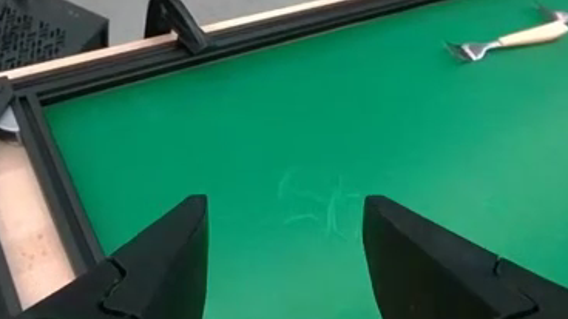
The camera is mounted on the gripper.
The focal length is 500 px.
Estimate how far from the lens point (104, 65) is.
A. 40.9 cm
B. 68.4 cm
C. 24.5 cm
A.
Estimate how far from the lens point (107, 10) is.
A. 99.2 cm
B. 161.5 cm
B.
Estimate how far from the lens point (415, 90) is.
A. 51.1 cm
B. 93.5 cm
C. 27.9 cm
A.
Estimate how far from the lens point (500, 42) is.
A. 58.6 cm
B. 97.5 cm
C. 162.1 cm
A.
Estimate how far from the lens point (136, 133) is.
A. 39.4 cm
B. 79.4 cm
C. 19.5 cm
A.
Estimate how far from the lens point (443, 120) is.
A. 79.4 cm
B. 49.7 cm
B.
